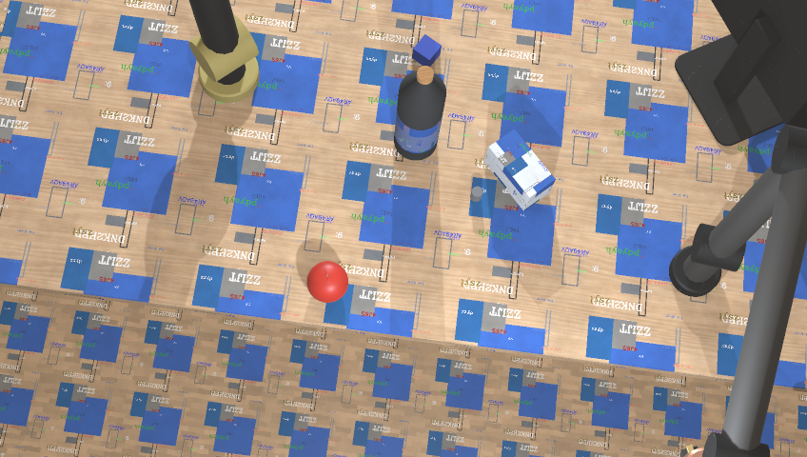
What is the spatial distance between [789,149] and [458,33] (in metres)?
0.928

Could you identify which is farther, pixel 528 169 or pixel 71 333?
pixel 71 333

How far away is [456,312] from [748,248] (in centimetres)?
60.1

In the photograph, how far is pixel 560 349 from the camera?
231.8 centimetres

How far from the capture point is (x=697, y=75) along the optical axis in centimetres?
250.4

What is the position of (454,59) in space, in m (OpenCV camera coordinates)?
(0.105, -0.350, 2.500)

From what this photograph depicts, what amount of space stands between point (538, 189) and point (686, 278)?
1.099ft

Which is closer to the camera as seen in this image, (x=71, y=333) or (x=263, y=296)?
(x=263, y=296)

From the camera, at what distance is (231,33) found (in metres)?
2.263

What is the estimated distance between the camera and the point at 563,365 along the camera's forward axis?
3138mm

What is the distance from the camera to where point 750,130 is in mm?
2470

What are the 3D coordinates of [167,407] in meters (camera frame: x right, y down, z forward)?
(-0.598, 0.454, 3.056)

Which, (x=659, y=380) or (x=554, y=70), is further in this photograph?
(x=659, y=380)

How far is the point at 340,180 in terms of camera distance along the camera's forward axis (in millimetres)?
2405

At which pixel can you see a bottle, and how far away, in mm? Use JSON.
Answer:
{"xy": [419, 113], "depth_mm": 2206}

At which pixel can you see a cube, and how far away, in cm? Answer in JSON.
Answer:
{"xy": [426, 50], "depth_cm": 245.7}

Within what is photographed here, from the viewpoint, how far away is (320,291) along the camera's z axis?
226.7 cm

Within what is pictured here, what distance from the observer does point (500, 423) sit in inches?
121.36

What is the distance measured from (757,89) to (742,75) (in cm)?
14.5
